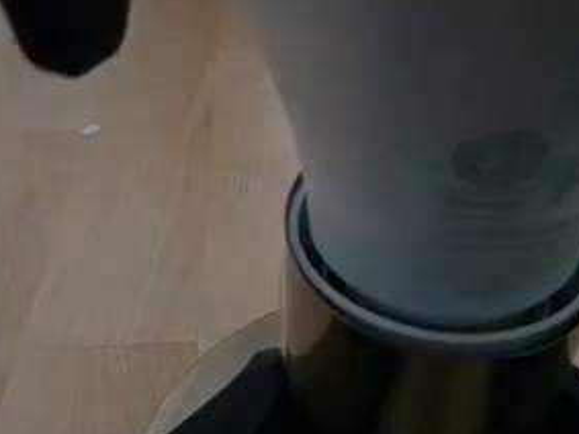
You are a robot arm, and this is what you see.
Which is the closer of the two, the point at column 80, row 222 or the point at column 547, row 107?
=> The point at column 547, row 107 is nearer the lens.
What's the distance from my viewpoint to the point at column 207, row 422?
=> The depth is 79 mm.
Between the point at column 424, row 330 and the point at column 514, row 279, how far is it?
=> I'd say 12 mm.
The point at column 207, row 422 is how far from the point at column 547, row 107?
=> Around 52 mm, point to point.
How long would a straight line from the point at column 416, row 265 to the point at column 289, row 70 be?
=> Approximately 25 mm.
